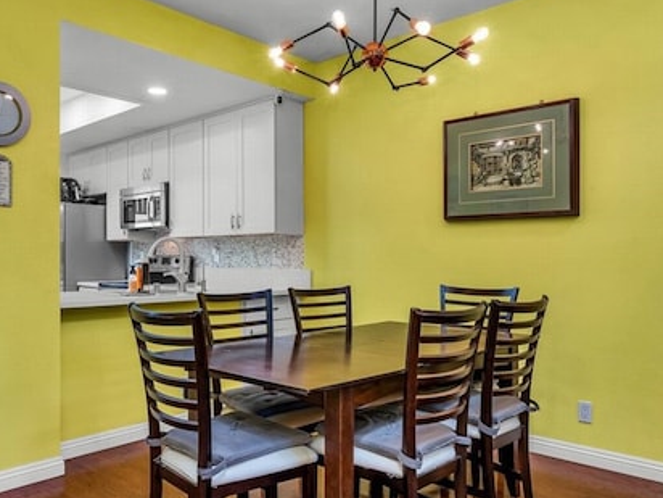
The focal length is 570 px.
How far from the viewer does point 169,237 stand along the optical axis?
4948 mm

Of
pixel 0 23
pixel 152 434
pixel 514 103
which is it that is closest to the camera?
pixel 152 434

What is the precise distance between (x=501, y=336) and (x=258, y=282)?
2.00 m

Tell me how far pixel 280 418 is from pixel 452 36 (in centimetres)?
267

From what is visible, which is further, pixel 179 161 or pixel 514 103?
pixel 179 161

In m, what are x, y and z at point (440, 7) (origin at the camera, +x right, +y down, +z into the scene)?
(0.65, -1.47, 3.57)

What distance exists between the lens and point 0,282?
2662 millimetres

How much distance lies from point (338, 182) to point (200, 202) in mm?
1246

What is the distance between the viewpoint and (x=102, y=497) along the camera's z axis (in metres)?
2.62

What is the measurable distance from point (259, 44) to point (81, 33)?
1310 millimetres

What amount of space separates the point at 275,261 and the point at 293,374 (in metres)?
2.91

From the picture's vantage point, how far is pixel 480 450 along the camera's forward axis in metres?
2.48

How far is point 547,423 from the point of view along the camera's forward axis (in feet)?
11.2

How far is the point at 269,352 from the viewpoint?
7.73ft

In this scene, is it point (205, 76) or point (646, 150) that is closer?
point (646, 150)

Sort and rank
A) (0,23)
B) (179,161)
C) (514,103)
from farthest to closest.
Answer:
(179,161)
(514,103)
(0,23)

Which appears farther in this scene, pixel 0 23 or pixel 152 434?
pixel 0 23

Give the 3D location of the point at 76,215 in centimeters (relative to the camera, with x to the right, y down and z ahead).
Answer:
(-258, -34, 560)

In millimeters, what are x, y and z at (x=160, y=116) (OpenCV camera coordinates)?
(-1455, -1118, 4748)

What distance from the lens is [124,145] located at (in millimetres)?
5576

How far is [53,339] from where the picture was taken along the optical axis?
2.86m

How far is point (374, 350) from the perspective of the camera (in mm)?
2406

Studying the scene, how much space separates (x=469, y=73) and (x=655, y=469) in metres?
2.43
